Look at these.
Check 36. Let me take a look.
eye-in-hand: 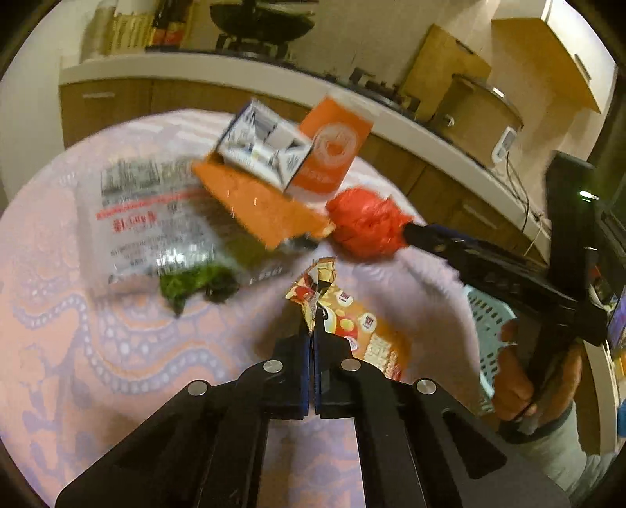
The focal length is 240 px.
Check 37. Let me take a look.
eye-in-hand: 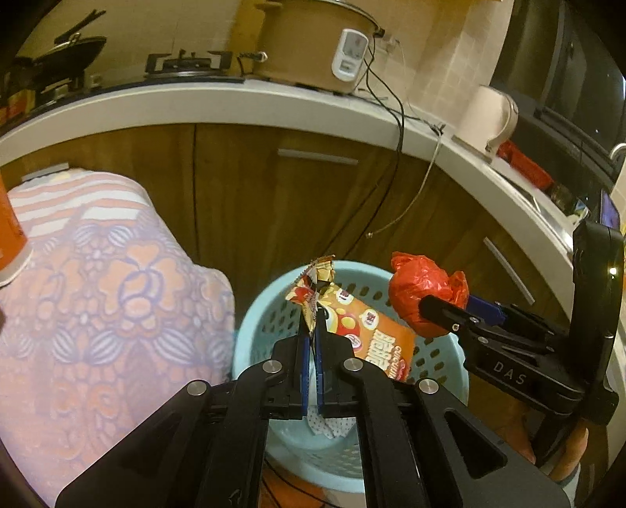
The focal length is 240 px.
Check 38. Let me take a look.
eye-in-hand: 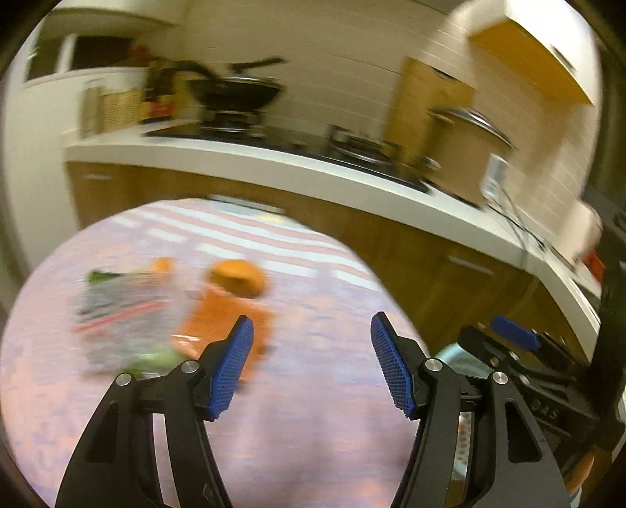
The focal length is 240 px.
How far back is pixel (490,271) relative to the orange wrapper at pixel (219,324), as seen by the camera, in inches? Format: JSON {"value_in": 10.2}
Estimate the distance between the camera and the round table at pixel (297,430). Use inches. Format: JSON {"value_in": 6.7}
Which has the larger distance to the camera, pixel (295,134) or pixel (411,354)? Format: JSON {"value": "pixel (295,134)"}
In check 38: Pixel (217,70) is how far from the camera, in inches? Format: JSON {"value_in": 28.8}
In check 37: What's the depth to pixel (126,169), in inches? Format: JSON {"value_in": 10.9}
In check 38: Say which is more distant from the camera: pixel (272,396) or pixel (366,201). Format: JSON {"value": "pixel (366,201)"}
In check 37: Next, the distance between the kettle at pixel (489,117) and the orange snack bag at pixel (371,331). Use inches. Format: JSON {"value_in": 29.2}
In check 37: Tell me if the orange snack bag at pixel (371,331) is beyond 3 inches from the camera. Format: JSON {"value": true}
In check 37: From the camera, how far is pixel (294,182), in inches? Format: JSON {"value_in": 15.9}
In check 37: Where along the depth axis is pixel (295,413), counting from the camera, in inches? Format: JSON {"value_in": 2.6}
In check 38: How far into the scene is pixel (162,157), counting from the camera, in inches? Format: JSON {"value_in": 15.7}
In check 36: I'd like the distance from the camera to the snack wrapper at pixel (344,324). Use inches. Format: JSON {"value_in": 6.0}
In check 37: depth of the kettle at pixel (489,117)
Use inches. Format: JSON {"value_in": 18.6}
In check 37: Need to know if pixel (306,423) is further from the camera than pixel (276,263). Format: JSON {"value": false}
